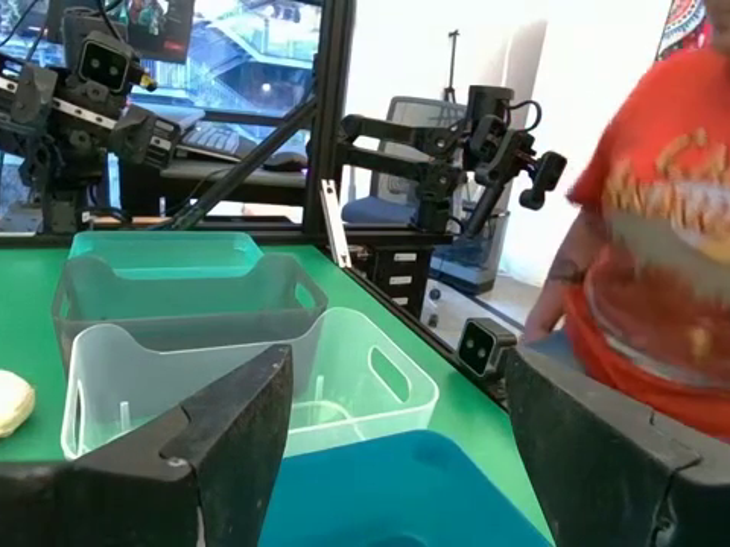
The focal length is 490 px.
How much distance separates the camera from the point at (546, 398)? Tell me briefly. 8.8 centimeters from the camera.
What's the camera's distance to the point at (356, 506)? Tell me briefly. The point at (356, 506) sits about 25.8 centimeters away.
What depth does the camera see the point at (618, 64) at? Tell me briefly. About 271.1 centimeters from the camera.
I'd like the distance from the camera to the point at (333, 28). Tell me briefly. Its depth is about 68.4 centimeters.
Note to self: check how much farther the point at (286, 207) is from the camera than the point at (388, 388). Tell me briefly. The point at (286, 207) sits 53.9 centimeters further back.
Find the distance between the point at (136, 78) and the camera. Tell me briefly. It's 52.1 centimeters away.
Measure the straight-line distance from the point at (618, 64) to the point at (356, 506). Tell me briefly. Looks like 309.6 centimeters.
